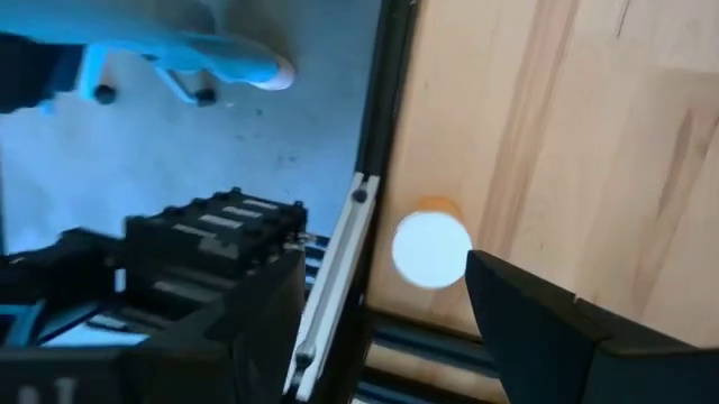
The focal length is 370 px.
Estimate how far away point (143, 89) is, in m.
1.219
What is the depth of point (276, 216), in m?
0.415
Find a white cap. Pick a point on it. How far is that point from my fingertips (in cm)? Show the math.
Where the fingertips would meet: pixel (394, 262), depth: about 10.9 cm
White cap: pixel (433, 247), depth: about 20.4 cm
Forward = object depth - fingertip depth = 20.4 - 10.9 = 9.5 cm
Right of the fingertips: about 3.1 cm
Down from the fingertips: about 0.8 cm
Straight-line distance = sqrt(forward^2 + right^2 + down^2) = sqrt(9.5^2 + 3.1^2 + 0.8^2) = 10.0 cm
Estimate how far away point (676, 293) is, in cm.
23.7
